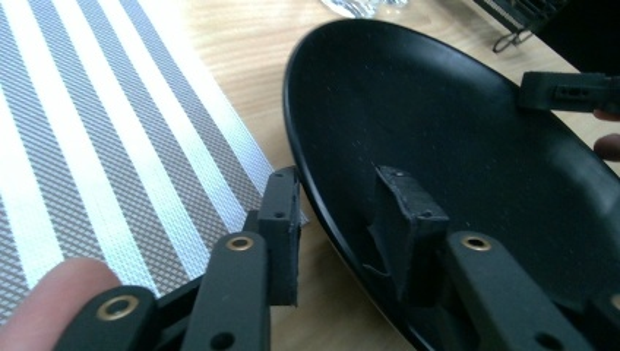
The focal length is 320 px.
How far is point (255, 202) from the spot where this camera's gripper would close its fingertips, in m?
0.053

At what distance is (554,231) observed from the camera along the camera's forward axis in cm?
17.6

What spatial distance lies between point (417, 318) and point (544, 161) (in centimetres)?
18.1

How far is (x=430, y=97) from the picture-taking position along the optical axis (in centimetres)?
20.8

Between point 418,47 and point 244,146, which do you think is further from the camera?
point 418,47

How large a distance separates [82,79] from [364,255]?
6.40 inches

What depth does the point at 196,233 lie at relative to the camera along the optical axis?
0.135m

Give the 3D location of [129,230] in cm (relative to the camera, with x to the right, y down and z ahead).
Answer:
(-7.2, 2.2, 12.7)

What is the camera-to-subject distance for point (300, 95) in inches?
5.44

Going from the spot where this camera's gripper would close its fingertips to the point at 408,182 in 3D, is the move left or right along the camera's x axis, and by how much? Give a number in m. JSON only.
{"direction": "right", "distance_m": 0.019}

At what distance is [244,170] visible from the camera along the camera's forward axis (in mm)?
161

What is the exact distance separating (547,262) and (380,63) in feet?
0.470

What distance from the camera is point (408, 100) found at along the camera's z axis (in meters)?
0.199

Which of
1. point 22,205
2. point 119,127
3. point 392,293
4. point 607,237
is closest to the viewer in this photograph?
point 392,293

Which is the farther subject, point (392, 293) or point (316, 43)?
point (316, 43)

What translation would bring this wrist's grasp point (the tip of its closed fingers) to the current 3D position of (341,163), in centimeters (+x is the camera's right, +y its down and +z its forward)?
(0.5, -1.3, 2.8)

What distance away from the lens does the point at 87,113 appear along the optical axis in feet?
0.489

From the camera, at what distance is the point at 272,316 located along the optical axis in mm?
128

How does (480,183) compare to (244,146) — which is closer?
(244,146)

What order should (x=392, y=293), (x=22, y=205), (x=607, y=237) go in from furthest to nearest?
1. (x=607, y=237)
2. (x=22, y=205)
3. (x=392, y=293)

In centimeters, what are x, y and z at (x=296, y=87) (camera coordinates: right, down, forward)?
(-0.6, -3.7, 13.5)

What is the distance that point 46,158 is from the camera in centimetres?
13.1

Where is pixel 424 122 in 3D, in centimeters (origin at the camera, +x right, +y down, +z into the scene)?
(7.2, -3.3, 19.8)

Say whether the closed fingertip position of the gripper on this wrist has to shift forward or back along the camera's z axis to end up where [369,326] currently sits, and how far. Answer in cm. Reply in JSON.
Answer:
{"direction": "forward", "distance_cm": 2.5}

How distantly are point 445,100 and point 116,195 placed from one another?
7.77 inches

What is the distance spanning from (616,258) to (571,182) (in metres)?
0.050

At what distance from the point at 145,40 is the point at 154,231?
0.124 metres
